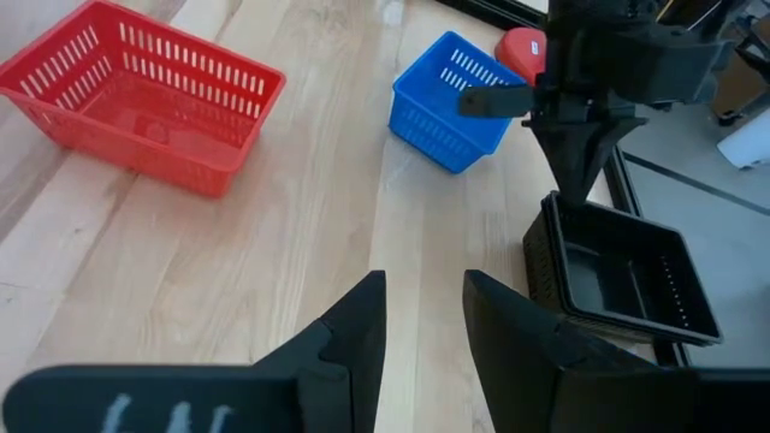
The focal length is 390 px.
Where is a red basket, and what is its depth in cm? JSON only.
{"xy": [146, 98], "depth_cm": 32.5}
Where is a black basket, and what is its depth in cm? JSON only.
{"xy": [610, 271], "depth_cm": 39.9}
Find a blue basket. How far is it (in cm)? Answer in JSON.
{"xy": [452, 137], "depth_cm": 36.5}
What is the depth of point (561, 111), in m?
0.276
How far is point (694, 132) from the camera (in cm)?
283.1
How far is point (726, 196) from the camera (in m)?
2.498
